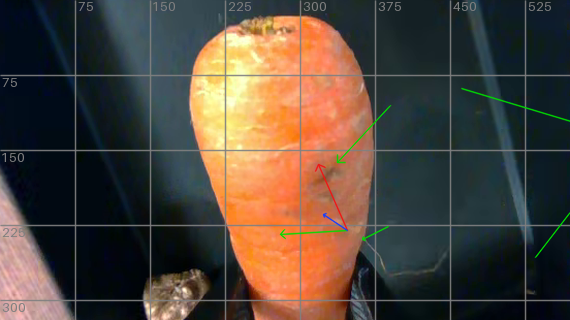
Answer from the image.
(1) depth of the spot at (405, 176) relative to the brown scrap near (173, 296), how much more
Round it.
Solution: 1 in
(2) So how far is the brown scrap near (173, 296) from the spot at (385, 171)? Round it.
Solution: 4 in
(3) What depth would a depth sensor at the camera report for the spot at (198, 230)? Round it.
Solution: 6 in
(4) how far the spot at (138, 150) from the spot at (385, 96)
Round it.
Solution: 4 in
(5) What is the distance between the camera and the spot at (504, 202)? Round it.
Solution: 6 in
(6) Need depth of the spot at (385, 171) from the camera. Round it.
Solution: 6 in
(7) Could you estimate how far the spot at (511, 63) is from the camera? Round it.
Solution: 5 in
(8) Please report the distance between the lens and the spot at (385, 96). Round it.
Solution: 6 in
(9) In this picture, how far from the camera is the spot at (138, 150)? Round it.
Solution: 6 in
